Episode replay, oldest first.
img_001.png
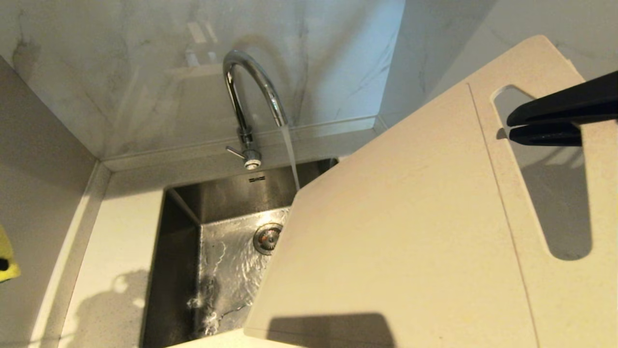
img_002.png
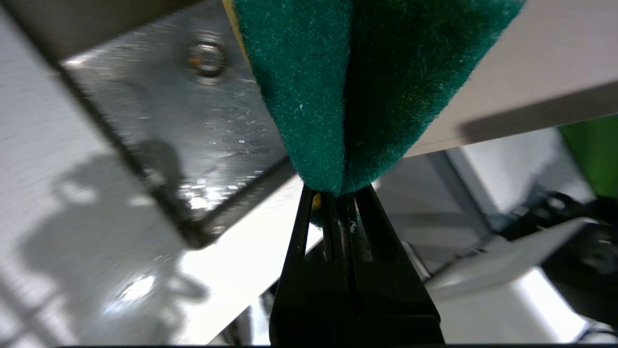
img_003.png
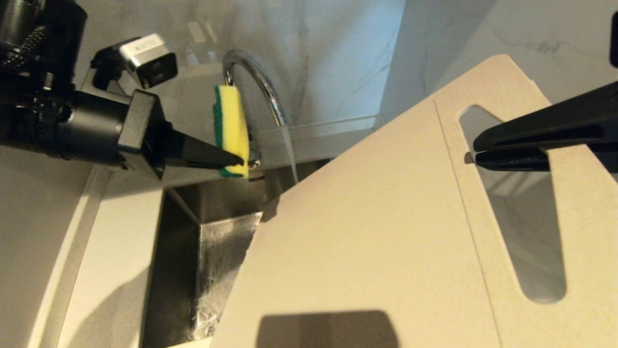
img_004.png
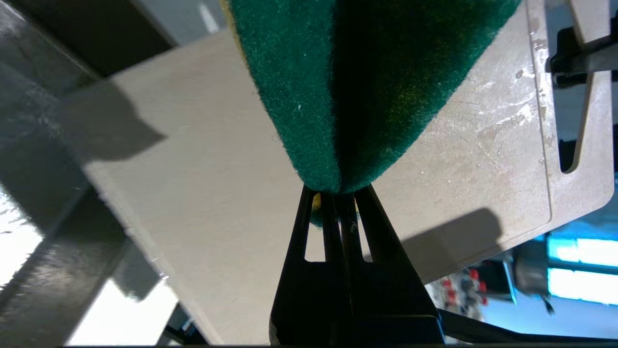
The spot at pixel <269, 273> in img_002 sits 18.2 in from the camera.
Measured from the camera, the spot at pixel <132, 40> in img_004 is 16.0 in away.
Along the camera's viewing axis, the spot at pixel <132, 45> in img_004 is 16.1 in out.
